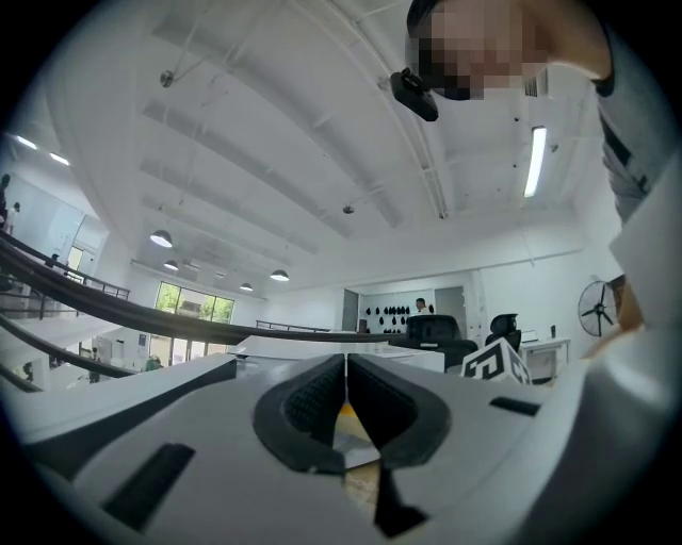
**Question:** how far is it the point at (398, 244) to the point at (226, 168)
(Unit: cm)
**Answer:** Roughly 415.5 centimeters

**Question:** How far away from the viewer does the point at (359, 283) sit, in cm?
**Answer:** Roughly 418.5 centimeters

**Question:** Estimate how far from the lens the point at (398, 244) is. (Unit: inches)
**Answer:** Roughly 150.5 inches

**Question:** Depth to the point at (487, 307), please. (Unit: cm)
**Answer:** Roughly 231.7 centimeters

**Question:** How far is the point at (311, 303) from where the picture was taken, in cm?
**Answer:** Roughly 547.4 centimeters

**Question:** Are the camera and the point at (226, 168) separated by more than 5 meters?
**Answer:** No

